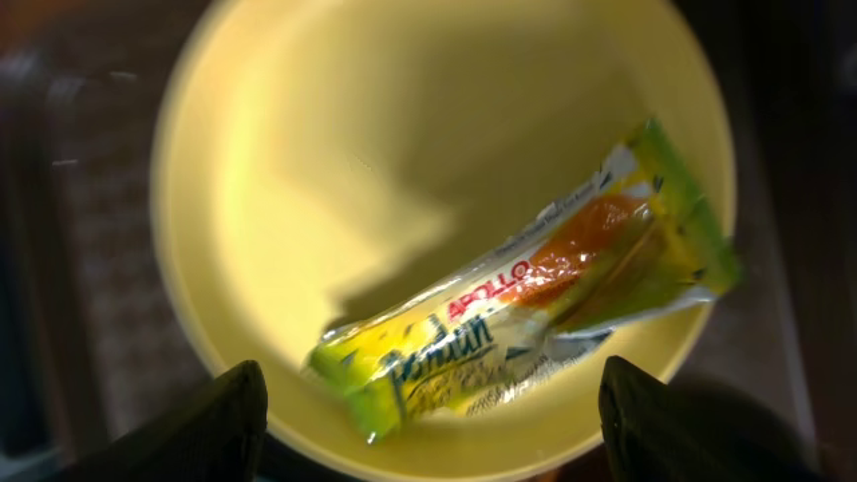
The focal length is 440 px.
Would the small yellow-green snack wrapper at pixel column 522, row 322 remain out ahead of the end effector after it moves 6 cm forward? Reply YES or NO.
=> NO
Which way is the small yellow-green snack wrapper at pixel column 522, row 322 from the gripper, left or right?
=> Right
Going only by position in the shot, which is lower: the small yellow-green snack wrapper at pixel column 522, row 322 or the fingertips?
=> The fingertips
